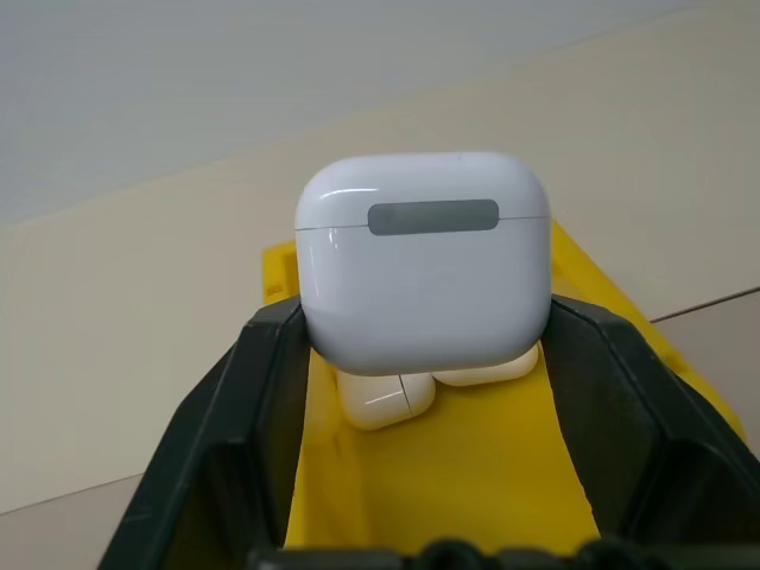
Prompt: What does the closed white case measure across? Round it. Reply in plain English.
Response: I'd estimate 5 cm.

